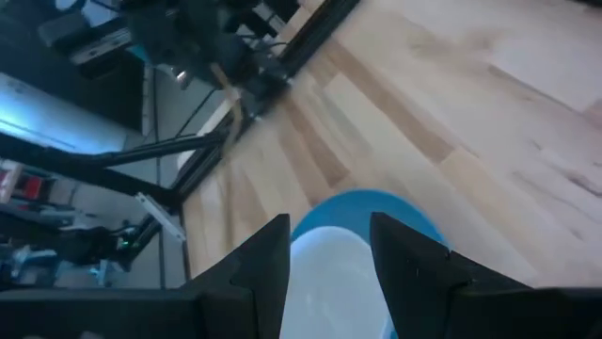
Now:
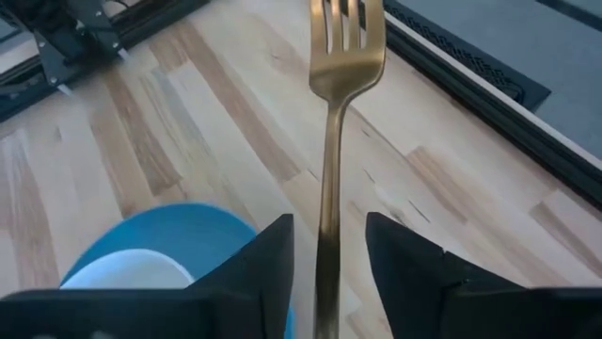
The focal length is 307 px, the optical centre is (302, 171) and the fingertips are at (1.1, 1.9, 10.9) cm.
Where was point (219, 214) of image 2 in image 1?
[382, 196]
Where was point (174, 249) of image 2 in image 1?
[351, 227]
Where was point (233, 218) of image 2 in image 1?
[394, 198]
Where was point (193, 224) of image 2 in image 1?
[363, 206]
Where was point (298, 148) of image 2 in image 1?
[448, 127]
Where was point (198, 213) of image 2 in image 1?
[364, 197]
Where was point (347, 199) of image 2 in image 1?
[508, 170]
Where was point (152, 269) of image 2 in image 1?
[339, 240]
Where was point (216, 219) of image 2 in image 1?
[380, 200]
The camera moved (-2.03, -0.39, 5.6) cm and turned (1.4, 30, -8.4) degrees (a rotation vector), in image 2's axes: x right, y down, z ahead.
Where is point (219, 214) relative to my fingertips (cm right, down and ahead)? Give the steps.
Same point in image 1: (382, 196)
Lens distortion: small, but the point shifts too little to triangulate reliably
Estimated depth ≈ 31.0 cm
Right of the camera = (x − centre x) × depth ÷ focal length = (219 − 302) × 31.0 ÷ 307 = -8.4 cm
Down from the camera = (y − centre y) × depth ÷ focal length = (214 − 171) × 31.0 ÷ 307 = 4.3 cm
Offset = (right, down, depth) − fingertips = (-8.4, 4.3, 31.0) − (1.1, 1.9, 10.9) = (-9.5, 2.4, 20.1) cm
Between the fingers? no
